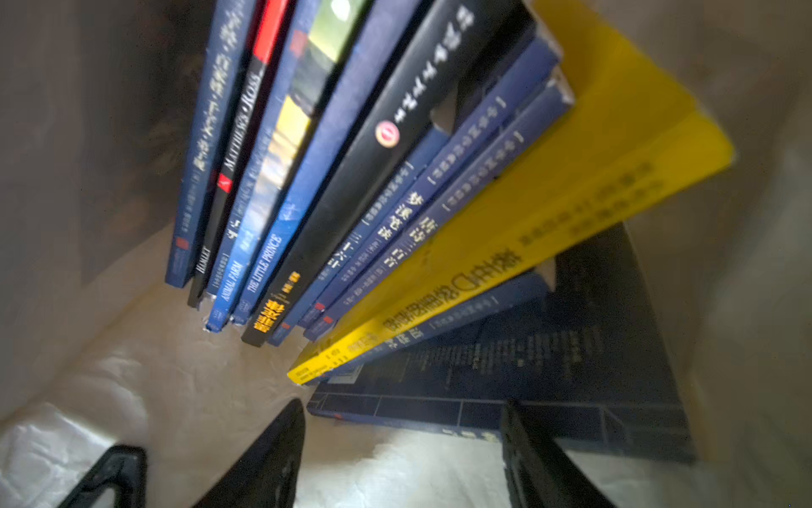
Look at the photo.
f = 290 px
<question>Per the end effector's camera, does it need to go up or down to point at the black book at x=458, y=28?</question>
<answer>Up.</answer>
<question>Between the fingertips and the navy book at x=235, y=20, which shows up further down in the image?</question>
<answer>The fingertips.</answer>
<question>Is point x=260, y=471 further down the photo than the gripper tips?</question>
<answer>Yes.</answer>
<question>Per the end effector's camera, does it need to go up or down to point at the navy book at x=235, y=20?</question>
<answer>Up.</answer>
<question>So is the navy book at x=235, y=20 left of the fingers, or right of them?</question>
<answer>Left.</answer>
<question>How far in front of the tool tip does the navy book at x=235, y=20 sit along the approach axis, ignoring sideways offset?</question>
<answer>2.3 centimetres.</answer>
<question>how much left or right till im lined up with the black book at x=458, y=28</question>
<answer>1.1 centimetres to the right.</answer>
